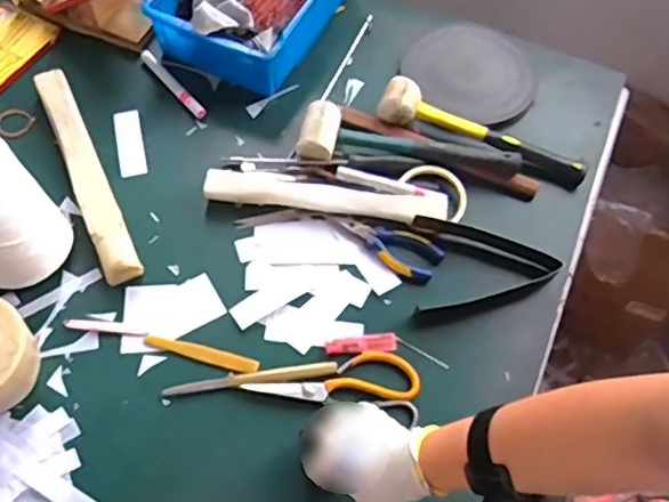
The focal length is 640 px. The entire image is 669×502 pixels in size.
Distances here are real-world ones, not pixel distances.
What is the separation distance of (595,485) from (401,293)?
0.363 m

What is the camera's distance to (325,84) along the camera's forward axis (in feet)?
3.163

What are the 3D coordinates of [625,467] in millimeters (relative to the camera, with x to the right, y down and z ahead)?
(184, 137, 405)

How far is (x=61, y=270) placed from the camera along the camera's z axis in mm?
753

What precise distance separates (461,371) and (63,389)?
438mm

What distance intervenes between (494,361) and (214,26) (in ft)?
1.839

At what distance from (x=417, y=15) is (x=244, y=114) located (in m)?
0.308

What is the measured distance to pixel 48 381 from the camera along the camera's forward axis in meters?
0.691

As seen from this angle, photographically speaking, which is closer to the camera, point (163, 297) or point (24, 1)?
point (163, 297)

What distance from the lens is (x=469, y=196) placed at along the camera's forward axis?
845mm

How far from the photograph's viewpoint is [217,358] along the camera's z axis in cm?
70.9

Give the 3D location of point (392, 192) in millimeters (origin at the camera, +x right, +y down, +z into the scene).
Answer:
(73, -75, 810)

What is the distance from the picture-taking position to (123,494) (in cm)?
63.9

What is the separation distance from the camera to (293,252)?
2.569ft

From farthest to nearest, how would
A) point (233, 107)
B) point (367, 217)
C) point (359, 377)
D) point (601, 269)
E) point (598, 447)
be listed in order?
point (601, 269) → point (233, 107) → point (367, 217) → point (359, 377) → point (598, 447)

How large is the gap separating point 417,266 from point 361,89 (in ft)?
0.970

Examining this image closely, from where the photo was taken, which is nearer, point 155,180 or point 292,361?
point 292,361

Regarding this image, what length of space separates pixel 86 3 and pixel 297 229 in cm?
48.2

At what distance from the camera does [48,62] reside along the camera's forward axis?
36.02 inches

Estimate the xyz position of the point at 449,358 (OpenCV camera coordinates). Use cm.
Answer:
(13.1, 12.3, 72.9)

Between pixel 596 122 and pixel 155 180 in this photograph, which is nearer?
pixel 155 180

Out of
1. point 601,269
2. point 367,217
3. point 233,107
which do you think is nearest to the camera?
point 367,217

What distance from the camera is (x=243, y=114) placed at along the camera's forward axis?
895mm
